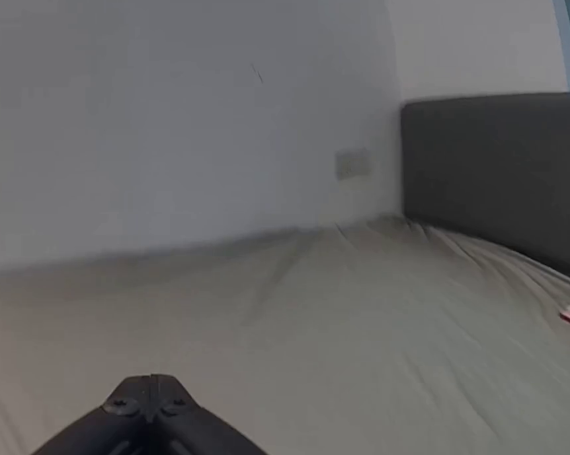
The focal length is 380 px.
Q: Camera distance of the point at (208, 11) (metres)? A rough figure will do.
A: Approximately 1.25 m.
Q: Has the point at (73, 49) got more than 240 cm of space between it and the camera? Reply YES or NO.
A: NO
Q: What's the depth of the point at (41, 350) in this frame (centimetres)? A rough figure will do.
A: I'd estimate 68 cm.
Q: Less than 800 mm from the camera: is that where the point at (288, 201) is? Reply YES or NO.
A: NO
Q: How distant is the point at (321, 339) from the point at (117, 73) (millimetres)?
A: 1095 mm or so.
